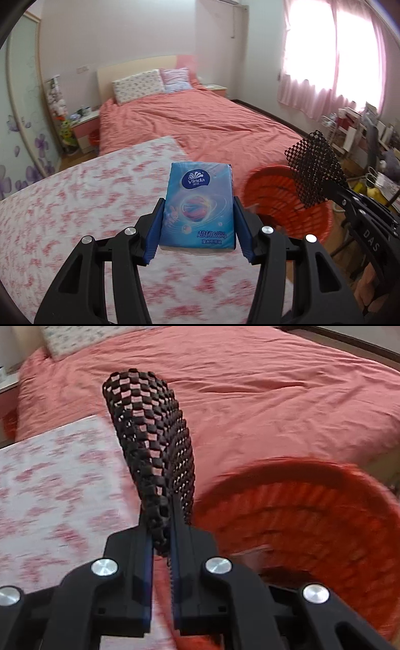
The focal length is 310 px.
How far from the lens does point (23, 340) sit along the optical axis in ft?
5.865

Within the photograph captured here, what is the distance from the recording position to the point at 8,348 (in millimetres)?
1851

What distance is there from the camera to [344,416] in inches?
33.40

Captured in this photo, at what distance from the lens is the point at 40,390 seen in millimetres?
1394

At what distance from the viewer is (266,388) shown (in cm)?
108.5

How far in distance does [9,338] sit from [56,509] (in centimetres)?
218.3

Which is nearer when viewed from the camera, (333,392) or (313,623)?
(313,623)

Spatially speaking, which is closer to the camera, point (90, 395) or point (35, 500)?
point (35, 500)

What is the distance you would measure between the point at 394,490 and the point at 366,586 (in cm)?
106.3

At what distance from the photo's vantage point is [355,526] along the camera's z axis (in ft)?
1.229

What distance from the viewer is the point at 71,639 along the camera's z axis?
0.057m

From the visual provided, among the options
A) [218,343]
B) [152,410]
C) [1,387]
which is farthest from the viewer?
[1,387]

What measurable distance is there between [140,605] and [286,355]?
1404 millimetres

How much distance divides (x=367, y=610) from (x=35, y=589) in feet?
1.265

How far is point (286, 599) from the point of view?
81mm

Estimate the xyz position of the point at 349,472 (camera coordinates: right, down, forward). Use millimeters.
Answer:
(183, -12, 353)

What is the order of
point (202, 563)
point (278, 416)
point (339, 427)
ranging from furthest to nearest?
point (278, 416), point (339, 427), point (202, 563)

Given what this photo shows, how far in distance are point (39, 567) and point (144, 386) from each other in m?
0.281

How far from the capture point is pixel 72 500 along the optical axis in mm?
391

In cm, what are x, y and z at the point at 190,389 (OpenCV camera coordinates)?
(-3.3, -38.3, 117.7)

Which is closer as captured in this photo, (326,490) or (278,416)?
(326,490)

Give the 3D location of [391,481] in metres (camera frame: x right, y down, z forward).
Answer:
(0.798, 0.011, 1.136)

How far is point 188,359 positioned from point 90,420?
1.013 m
